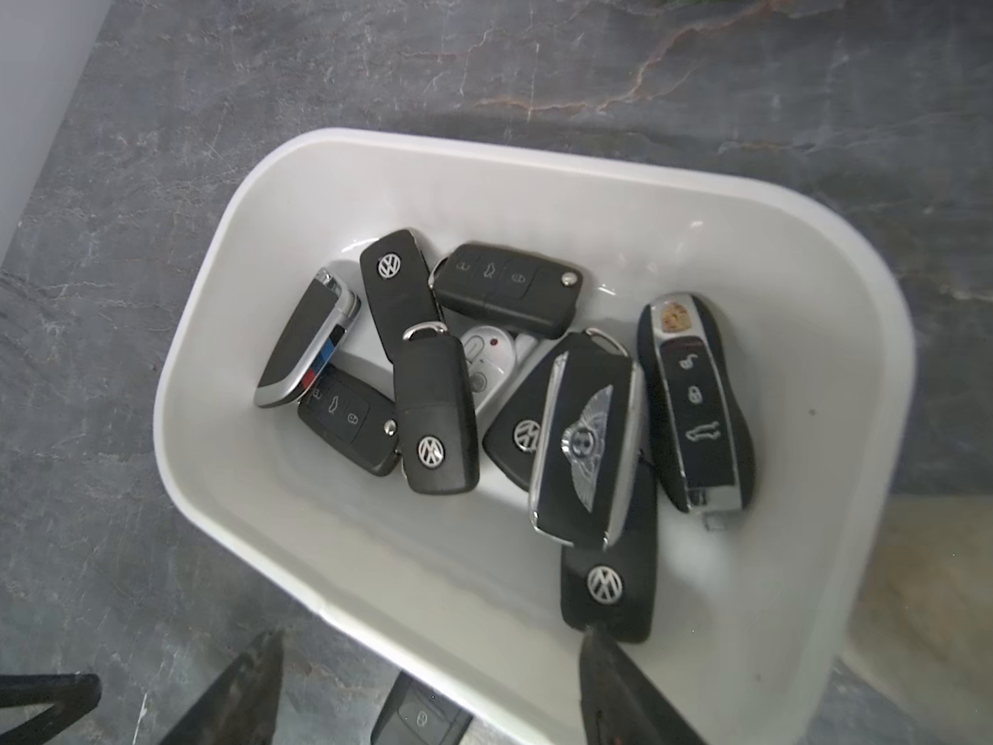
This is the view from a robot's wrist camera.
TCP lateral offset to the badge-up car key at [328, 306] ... 5.5 cm left
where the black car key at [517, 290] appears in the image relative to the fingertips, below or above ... above
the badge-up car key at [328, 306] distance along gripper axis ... 15.7 cm
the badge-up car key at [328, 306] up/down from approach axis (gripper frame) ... 2.3 cm up
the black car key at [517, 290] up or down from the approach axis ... up
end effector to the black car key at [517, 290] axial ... 13.0 cm
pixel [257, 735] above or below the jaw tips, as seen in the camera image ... below
